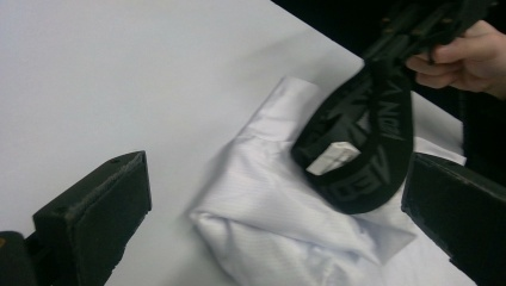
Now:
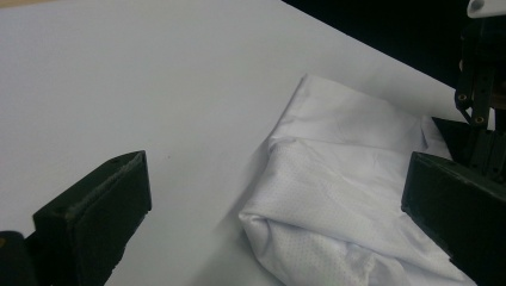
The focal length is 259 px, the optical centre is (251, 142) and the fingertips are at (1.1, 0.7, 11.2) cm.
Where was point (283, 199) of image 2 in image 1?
[239, 198]
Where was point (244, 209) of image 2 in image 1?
[196, 207]
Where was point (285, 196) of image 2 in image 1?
[242, 195]
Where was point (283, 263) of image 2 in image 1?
[243, 266]
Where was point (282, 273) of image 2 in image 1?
[241, 275]
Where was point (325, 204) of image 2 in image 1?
[281, 202]
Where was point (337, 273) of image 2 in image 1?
[293, 276]
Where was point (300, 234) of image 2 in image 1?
[255, 233]
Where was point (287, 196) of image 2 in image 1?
[243, 195]
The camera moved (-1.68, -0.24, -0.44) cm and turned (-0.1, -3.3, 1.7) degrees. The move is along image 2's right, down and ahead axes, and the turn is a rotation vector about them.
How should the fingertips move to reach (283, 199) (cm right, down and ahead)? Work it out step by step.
Same point in image 1: (239, 198)
Lens distortion: small
With the camera's turn undone = (239, 198) rotated by (0.1, 3.3, -1.7) degrees = (256, 198)
Parallax in x = 256 − 283 = -27 px
Pixels from centre = 256 − 251 = 5 px
Depth = (focal length × move right − pixels from centre × move ahead) / parallax = (259 × (-1.68) − 5 × (-0.44)) / (-27) = (-435.12 − (-2.2)) / (-27) = -432.92 / (-27) = 16.0 cm
Right of the camera = (x − centre x) × depth / focal length = (283 − 251) × 16.0 / 259 = 2.0 cm
Down from the camera = (y − centre y) × depth / focal length = (199 − 142) × 16.0 / 259 = 3.5 cm
Offset = (right, down, depth) − fingertips = (2.0, 3.5, 16.0) − (1.1, 0.7, 11.2) = (0.9, 2.8, 4.8) cm
Would closing now pinch that exact spot? no
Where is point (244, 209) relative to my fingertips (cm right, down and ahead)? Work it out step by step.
Same point in image 1: (196, 207)
Lens distortion: small
With the camera's turn undone = (196, 207) rotated by (0.1, 3.3, -1.7) degrees = (213, 207)
Parallax in x = 213 − 244 = -31 px
Pixels from centre = 213 − 251 = -38 px
Depth = (focal length × move right − pixels from centre × move ahead) / parallax = (259 × (-1.68) − (-38) × (-0.44)) / (-31) = (-435.12 − 16.72) / (-31) = -451.84 / (-31) = 14.6 cm
Right of the camera = (x − centre x) × depth / focal length = (244 − 251) × 14.6 / 259 = -0.4 cm
Down from the camera = (y − centre y) × depth / focal length = (209 − 142) × 14.6 / 259 = 3.8 cm
Offset = (right, down, depth) − fingertips = (-0.4, 3.8, 14.6) − (1.1, 0.7, 11.2) = (-1.5, 3.1, 3.4) cm
Would closing now pinch that exact spot? no
